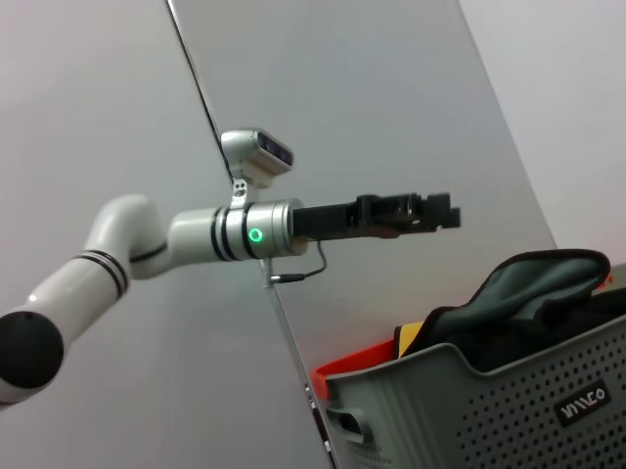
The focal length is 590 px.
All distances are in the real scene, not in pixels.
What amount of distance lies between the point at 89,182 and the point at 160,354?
0.23 metres

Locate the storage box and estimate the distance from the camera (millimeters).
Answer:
[489, 411], 501 millimeters

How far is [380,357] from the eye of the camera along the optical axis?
735mm

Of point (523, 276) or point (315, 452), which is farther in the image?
point (315, 452)

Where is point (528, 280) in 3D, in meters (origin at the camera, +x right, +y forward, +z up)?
(0.202, 0.575, -0.043)

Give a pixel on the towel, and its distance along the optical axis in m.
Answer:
[533,299], 0.566 m

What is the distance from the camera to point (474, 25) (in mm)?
823

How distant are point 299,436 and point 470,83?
1.729 feet

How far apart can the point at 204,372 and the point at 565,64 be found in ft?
1.84

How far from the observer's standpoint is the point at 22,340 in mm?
398

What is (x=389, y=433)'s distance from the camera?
508 millimetres

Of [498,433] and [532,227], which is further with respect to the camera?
[532,227]

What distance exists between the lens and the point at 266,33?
78.5 centimetres

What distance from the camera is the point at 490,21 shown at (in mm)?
794

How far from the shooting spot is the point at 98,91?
740 mm

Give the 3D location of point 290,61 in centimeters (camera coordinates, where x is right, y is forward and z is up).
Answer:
(-3.9, 78.6, 23.2)

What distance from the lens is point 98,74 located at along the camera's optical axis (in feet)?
2.44

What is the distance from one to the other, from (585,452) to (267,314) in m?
0.38
